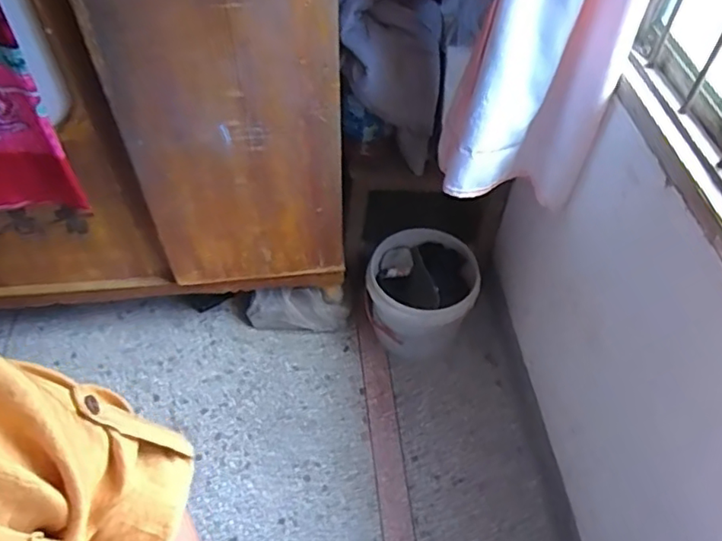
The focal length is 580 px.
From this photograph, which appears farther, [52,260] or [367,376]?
[367,376]

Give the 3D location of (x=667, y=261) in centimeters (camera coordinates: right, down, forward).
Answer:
(51.9, -1.5, 93.8)

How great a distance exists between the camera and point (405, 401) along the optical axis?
1.445 meters

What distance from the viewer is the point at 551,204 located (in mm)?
1144

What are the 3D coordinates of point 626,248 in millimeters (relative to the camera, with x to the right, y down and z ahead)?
(478, -40, 1007)

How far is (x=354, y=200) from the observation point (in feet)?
4.676

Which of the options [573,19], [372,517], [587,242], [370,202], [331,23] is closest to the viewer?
[573,19]

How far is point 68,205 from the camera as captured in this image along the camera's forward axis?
1.177 meters

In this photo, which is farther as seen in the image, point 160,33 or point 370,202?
point 370,202

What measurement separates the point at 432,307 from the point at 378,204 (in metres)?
0.288

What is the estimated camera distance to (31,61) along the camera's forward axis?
0.960m

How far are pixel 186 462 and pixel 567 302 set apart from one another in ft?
3.117

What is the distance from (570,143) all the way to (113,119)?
0.802m

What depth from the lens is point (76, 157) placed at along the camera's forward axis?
43.81 inches

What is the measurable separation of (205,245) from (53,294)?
39.6 centimetres

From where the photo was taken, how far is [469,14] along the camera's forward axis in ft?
4.044

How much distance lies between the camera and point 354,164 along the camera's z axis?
4.526ft

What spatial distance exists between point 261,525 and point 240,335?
490 millimetres

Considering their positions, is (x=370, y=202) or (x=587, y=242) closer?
(x=587, y=242)

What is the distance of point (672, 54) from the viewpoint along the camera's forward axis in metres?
0.860

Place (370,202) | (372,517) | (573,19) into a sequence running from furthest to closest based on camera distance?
(370,202) → (372,517) → (573,19)

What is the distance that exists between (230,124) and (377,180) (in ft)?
1.409

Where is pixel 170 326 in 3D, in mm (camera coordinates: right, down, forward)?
(-488, 147, 1564)
